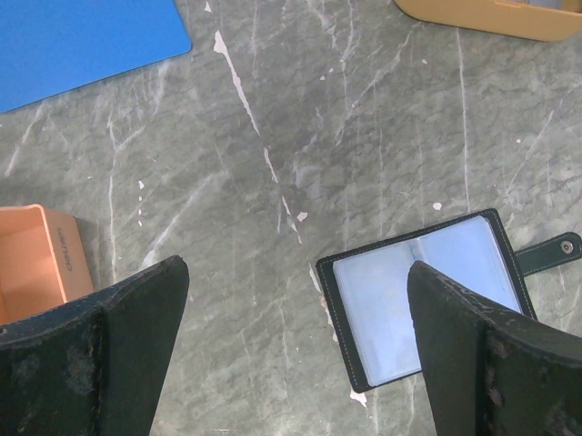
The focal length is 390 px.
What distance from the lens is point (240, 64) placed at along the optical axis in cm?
33.6

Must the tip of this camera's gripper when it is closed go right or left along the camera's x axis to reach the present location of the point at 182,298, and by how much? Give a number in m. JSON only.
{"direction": "left", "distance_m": 0.042}

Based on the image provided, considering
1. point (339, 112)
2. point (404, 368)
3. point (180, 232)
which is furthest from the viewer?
point (339, 112)

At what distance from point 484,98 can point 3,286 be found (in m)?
0.414

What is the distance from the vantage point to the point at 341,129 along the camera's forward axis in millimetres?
328

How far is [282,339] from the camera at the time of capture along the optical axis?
297mm

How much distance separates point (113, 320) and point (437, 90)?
326 millimetres

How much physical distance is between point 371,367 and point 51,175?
0.286 m

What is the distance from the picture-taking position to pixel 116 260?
304 mm

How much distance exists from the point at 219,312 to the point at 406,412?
0.526ft

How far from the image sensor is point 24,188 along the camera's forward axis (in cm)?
31.2

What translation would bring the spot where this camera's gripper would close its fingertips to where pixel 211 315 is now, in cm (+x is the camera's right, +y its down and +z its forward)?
(-6.2, 5.5, 15.0)

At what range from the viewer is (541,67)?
345mm

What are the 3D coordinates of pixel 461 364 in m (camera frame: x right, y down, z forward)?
(0.041, 0.036, 0.092)

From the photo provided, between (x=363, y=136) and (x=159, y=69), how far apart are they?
179 mm

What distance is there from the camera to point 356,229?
1.029 ft

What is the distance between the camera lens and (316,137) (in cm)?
32.6

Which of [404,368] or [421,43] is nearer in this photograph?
[404,368]

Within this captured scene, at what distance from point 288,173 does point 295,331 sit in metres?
0.124

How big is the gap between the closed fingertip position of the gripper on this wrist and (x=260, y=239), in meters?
0.163

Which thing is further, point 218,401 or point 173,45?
point 173,45

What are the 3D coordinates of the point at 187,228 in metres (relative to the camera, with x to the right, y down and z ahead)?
(-0.080, 0.008, 0.310)

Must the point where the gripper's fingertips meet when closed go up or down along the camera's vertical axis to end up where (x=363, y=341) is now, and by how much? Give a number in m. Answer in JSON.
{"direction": "down", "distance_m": 0.073}

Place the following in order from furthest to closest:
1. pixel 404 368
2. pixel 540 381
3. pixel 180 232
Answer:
pixel 180 232, pixel 404 368, pixel 540 381

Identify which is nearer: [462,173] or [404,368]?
[404,368]

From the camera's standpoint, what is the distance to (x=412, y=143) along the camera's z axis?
0.328 meters

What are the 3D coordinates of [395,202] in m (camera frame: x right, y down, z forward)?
(0.086, -0.013, 0.319)
